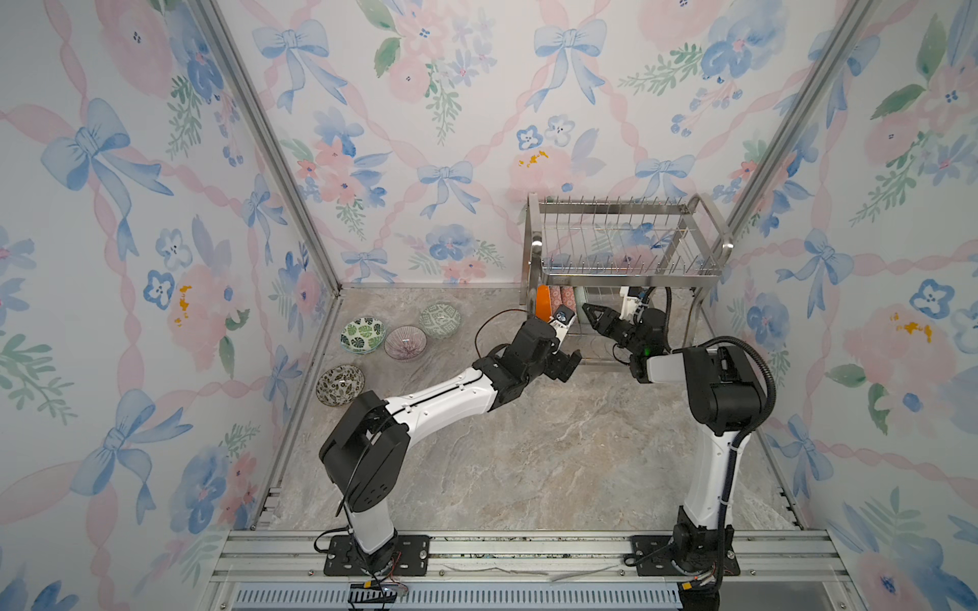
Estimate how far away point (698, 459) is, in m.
0.64
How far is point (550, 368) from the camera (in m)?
0.77
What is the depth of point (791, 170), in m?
0.89
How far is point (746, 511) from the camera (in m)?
0.81
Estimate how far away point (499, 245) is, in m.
1.15
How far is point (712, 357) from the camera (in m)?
0.65
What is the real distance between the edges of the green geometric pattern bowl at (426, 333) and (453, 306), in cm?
10.8
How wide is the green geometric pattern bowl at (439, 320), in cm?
11.4
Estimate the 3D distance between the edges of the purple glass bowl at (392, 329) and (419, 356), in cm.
10.5
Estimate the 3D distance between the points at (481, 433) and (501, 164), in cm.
67.3
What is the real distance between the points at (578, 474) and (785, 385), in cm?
54.1
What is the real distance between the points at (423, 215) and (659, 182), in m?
0.64
